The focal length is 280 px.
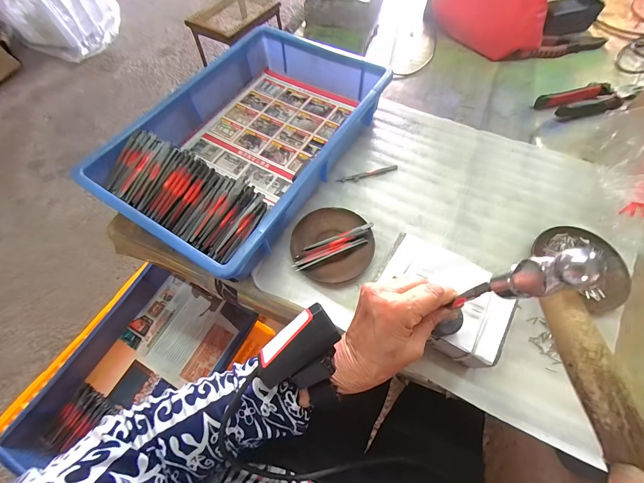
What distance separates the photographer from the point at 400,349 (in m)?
0.22

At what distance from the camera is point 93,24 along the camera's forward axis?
1514mm

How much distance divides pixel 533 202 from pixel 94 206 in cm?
135.6

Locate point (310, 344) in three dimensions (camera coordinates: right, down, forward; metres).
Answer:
(-0.009, 0.081, 0.217)

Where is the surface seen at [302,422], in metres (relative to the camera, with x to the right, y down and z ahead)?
(-0.017, 0.154, 0.237)

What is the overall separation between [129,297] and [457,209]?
26.44 inches

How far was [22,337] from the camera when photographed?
2.899ft

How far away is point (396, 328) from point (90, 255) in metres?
1.21

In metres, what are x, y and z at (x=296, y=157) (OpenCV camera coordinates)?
(-0.044, -0.144, 0.477)

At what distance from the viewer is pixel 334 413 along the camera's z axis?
1.308 ft

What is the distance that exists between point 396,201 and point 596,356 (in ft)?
1.09

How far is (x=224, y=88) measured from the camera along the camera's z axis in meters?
0.51

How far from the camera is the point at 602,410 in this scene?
0.391ft

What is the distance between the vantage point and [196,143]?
0.49 metres

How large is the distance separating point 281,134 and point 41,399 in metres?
0.65

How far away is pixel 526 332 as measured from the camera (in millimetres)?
348

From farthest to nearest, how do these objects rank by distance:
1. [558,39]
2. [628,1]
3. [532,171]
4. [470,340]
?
[628,1], [558,39], [532,171], [470,340]

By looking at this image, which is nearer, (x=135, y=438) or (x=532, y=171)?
(x=135, y=438)

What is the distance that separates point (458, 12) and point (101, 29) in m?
1.90

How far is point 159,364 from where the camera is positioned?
0.61 metres

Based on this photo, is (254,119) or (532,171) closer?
(532,171)

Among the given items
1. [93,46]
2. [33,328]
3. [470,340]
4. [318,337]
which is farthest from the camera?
[93,46]

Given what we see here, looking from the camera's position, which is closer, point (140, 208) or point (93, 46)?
point (140, 208)
